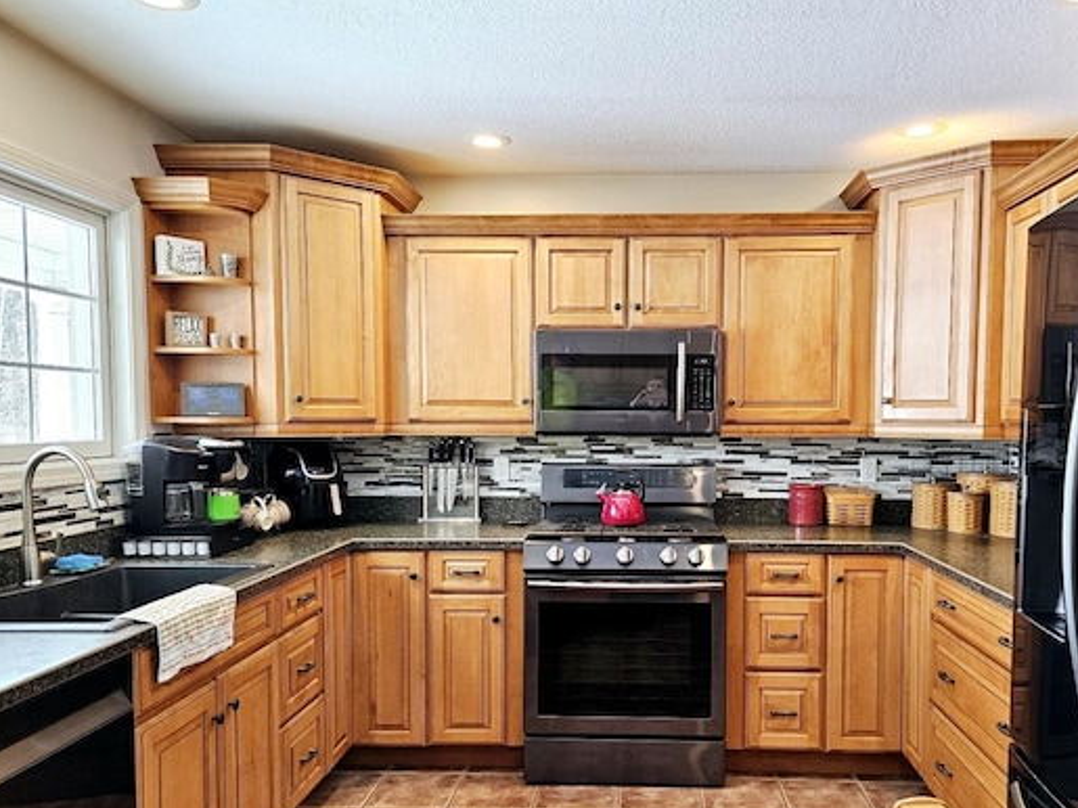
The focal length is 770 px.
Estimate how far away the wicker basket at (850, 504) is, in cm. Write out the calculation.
Opposite edges: (825, 507), (874, 507)
True size ≈ 21.6 cm
Apparent size = 874 − 825 = 49 px
Distance from the camera = focal length × true size ÷ apparent size = 770 × 21.6 ÷ 49 = 339.4 cm
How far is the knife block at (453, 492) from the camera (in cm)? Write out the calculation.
Opposite edges: (421, 492), (479, 492)
True size ≈ 26.5 cm
Apparent size = 479 − 421 = 58 px
Distance from the camera = focal length × true size ÷ apparent size = 770 × 26.5 ÷ 58 = 351.8 cm
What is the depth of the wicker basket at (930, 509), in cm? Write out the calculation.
Opposite edges: (932, 482), (932, 531)
True size ≈ 21.1 cm
Apparent size = 531 − 482 = 49 px
Distance from the camera = focal length × true size ÷ apparent size = 770 × 21.1 ÷ 49 = 331.6 cm
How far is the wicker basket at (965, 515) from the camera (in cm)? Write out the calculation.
Opposite edges: (965, 491), (965, 535)
True size ≈ 17.9 cm
Apparent size = 535 − 491 = 44 px
Distance from the camera = focal length × true size ÷ apparent size = 770 × 17.9 ÷ 44 = 313.2 cm
